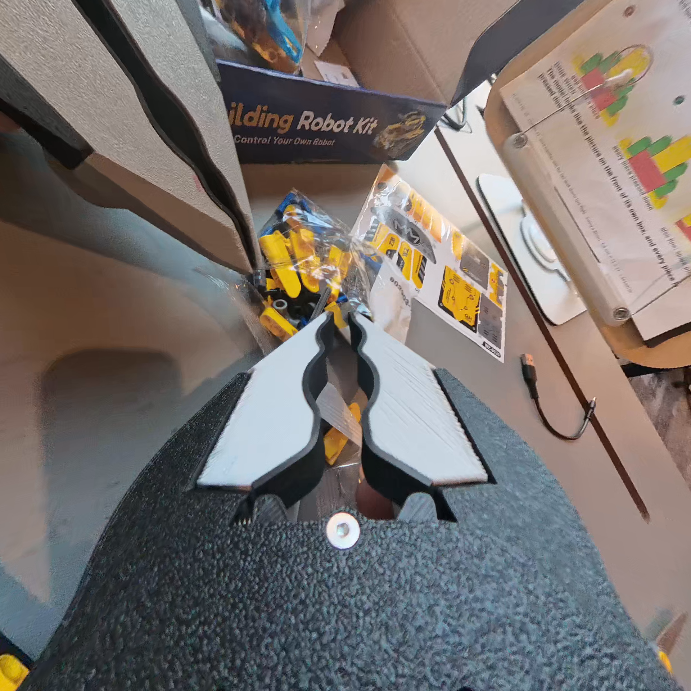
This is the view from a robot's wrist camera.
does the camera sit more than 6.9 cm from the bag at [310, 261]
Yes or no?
yes
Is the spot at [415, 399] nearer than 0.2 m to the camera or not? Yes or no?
yes
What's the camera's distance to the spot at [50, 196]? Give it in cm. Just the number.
13.6
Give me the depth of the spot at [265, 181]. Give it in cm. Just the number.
20.5
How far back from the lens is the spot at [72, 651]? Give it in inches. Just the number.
1.6
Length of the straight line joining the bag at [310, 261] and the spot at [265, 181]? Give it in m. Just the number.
0.083
